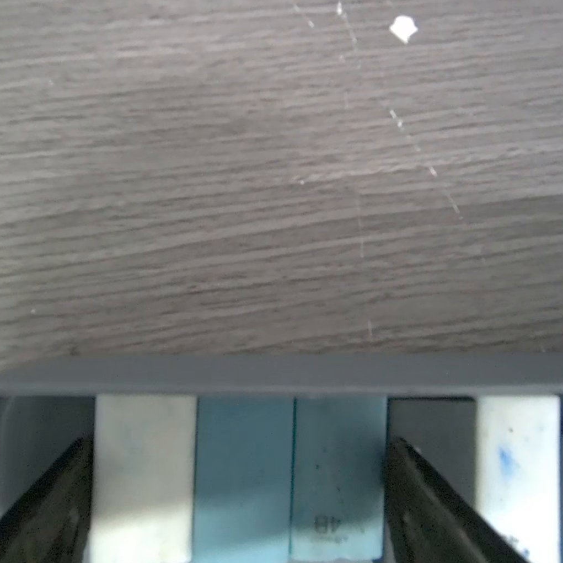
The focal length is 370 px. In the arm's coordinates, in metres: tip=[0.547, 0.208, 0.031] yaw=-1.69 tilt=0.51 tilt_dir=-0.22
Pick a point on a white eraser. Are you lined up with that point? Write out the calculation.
White eraser: at (142, 477)
Spot straight below the gripper: (251, 455)
Gap right in the picture: about -0.024 m
Gap up in the picture: about 0.002 m
Picture right, in the arm's axes = (cos(yaw), sin(yaw)) = (cos(-1.69), sin(-1.69)) = (-0.119, -0.993)
Picture up, in the arm's axes = (-sin(yaw), cos(yaw)) = (0.993, -0.119)
Move = gap right * picture right + gap up * picture up = -0.024 * (-0.119, -0.993) + 0.002 * (0.993, -0.119) = (0.005, 0.024) m
Target = tip + move = (0.547, 0.208) + (0.005, 0.024) = (0.552, 0.232) m
Distance to move = sqrt(0.005^2 + 0.024^2) = 0.025 m
Lined up (within 0.02 m)? 0.025 >= 0.02, so no
